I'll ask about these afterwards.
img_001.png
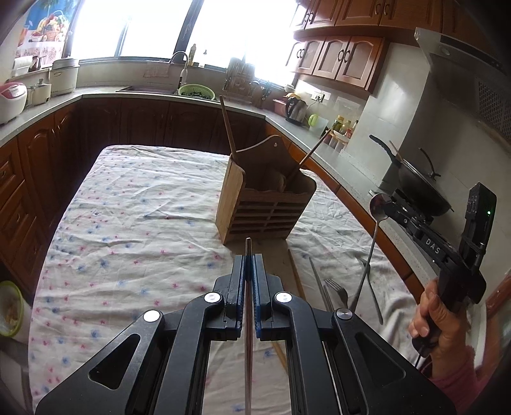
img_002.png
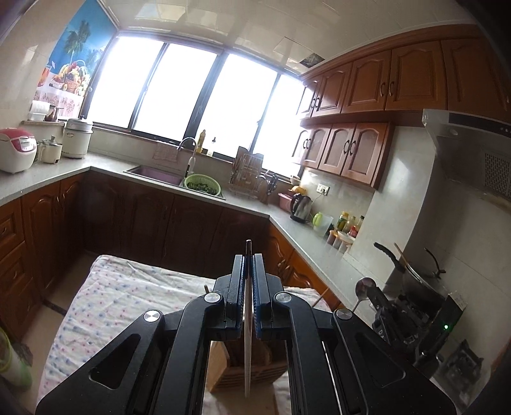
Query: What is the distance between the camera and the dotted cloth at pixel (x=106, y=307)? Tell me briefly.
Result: Depth: 12.8in.
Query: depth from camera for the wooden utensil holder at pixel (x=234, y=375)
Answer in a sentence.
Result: I'd estimate 8.9in.
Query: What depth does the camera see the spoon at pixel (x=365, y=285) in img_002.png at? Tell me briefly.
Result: Close to 9.4in.
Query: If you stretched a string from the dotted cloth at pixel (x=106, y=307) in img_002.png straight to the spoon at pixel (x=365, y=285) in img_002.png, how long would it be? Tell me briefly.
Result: About 20.4in apart.
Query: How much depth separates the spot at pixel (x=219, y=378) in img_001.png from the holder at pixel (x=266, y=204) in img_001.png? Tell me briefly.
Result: Looks like 5.9in.
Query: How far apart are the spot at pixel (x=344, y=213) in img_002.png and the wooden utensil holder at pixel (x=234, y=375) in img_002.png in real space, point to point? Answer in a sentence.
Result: I'd say 55.7in.
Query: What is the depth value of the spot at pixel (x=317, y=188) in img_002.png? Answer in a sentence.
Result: It's 74.8in away.
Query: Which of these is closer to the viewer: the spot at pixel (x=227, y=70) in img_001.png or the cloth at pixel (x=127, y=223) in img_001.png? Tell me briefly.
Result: The cloth at pixel (x=127, y=223) in img_001.png, I think.
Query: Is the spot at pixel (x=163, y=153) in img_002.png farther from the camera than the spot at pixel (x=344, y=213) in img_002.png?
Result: Yes.
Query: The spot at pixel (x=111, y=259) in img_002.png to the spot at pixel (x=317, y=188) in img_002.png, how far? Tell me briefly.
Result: Just about 73.0in.
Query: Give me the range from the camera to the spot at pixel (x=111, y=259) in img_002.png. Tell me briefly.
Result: Close to 18.7in.
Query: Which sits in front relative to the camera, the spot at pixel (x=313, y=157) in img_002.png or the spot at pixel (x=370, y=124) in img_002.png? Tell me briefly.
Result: The spot at pixel (x=370, y=124) in img_002.png, it seems.
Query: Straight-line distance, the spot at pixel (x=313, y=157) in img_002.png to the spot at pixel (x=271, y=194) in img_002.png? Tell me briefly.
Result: 22.3in or so.
